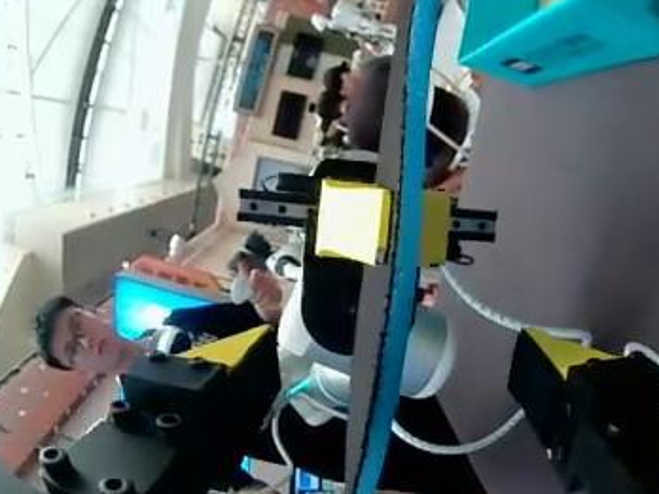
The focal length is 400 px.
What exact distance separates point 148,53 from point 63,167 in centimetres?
277.5

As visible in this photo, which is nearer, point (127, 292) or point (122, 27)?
point (127, 292)

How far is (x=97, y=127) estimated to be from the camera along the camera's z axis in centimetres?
675.9

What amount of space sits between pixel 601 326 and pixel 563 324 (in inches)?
2.86

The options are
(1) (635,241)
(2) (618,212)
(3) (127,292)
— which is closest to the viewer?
(1) (635,241)

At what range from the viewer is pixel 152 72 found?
6.88 m

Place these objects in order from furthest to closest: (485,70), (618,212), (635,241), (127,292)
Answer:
(127,292)
(485,70)
(618,212)
(635,241)

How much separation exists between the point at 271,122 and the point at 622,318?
7542mm

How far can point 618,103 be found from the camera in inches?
13.99

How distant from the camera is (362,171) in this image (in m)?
0.21

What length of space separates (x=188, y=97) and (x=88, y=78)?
85.48 inches

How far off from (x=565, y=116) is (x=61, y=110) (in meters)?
7.75

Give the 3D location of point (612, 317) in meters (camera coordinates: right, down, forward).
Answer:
(0.292, 0.087, 0.341)

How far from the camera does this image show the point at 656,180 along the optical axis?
0.29 meters

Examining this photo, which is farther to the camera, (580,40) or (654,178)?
(580,40)

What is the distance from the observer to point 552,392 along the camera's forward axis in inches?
3.17

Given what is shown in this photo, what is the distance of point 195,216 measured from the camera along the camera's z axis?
25.210 feet

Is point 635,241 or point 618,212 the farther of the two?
point 618,212

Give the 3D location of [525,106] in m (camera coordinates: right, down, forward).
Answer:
(0.335, -0.238, 0.596)

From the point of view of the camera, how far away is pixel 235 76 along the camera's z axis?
7170 millimetres

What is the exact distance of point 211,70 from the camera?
7.23 meters

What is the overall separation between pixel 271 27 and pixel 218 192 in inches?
133.08

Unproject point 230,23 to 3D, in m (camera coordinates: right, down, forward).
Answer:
(-2.144, -4.288, 6.851)
